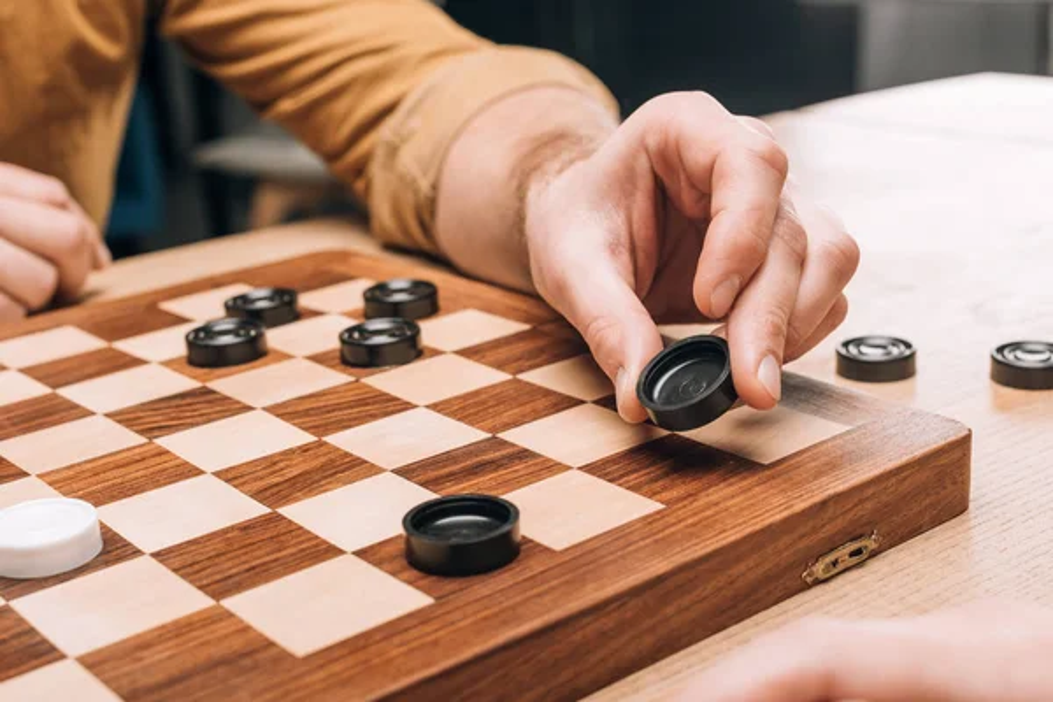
[INFO] the brass latch at (x=841, y=558) observed depth: 561 mm
[INFO] pixel (x=288, y=432) depth value: 625 mm
[INFO] proximity winner pixel (x=1045, y=502) vs pixel (x=30, y=281): pixel (x=1045, y=502)
[INFO] distance from camera to pixel (x=46, y=571): 540 mm
[INFO] Euclidean distance the brass latch at (x=841, y=558) to pixel (x=46, y=571): 217 mm
